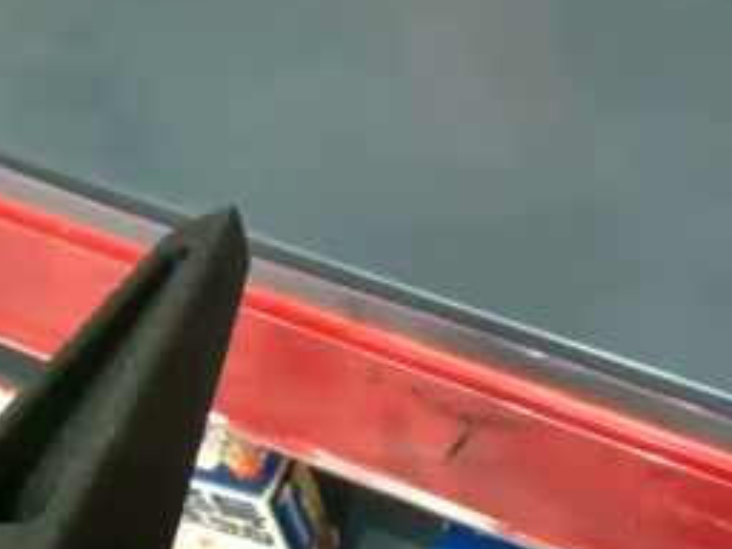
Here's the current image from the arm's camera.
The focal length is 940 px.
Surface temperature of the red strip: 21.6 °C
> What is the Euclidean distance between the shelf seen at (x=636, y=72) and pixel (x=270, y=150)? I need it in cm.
About 9.0 cm.
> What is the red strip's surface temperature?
21.6 °C
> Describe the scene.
A dark gripper finger reaches in from the lower left over a red strip with a clear edge, which runs diagonally across the view. Above the strip is a plain grey-green surface, and below it are a printed box and something blue. The red strip has some dark scuff marks.
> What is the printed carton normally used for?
Packaging a product
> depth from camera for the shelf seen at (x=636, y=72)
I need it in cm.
About 22.6 cm.
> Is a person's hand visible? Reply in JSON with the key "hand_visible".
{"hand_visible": false}
